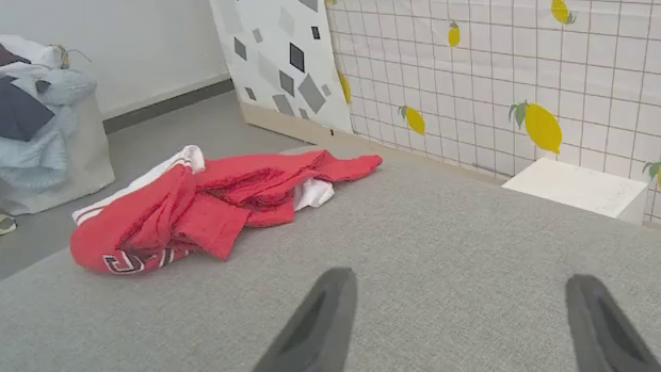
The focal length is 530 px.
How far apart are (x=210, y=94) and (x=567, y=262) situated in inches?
82.34

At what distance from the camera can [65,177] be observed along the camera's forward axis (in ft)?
5.132

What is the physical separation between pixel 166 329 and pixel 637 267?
33.5cm

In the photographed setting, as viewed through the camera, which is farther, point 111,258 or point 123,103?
point 123,103

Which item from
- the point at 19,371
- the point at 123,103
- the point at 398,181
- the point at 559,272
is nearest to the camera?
the point at 559,272

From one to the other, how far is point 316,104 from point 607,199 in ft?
2.970

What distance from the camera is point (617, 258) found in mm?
350

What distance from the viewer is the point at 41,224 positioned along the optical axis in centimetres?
155.3

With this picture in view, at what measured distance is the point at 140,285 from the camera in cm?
44.6

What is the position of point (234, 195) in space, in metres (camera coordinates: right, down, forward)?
(-0.081, 0.010, 0.489)

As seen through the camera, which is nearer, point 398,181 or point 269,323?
point 269,323

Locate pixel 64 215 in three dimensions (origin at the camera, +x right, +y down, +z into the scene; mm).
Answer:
(-693, 86, 1563)

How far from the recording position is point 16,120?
141.6 cm

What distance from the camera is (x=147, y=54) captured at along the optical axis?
2.135 m

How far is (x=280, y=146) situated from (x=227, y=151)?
163mm

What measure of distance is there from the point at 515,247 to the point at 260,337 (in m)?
0.196

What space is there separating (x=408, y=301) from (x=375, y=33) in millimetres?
980

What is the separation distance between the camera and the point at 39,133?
147.2cm

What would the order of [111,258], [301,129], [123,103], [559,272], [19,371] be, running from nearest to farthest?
[559,272] → [19,371] → [111,258] → [301,129] → [123,103]

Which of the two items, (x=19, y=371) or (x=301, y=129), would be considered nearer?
(x=19, y=371)

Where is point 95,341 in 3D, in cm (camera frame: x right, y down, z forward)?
(-16.1, 11.0, 39.7)

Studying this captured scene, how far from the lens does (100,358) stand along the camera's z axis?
0.378m

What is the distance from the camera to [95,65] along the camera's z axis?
6.701 feet
